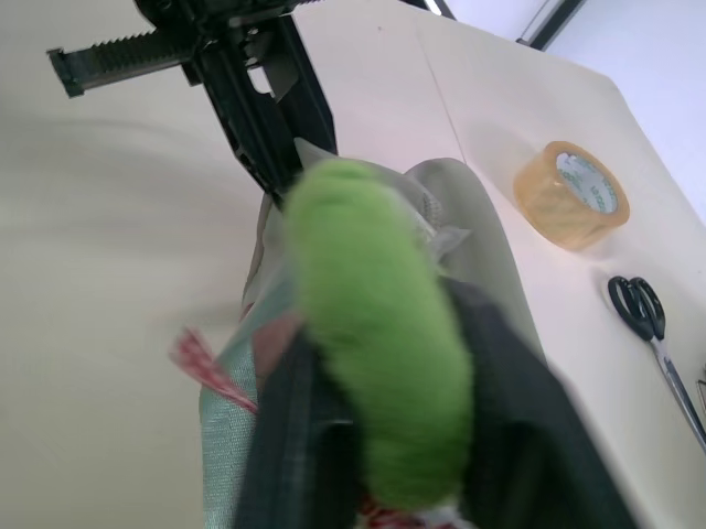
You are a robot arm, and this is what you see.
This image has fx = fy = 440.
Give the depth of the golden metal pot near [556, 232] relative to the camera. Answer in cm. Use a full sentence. No golden metal pot in view, so I can't say.
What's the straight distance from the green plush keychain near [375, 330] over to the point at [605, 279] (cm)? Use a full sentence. The green plush keychain near [375, 330] and the point at [605, 279] sit about 44.9 centimetres from each other.
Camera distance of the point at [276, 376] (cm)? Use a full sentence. The photo places the point at [276, 376] at a depth of 6.1 centimetres.
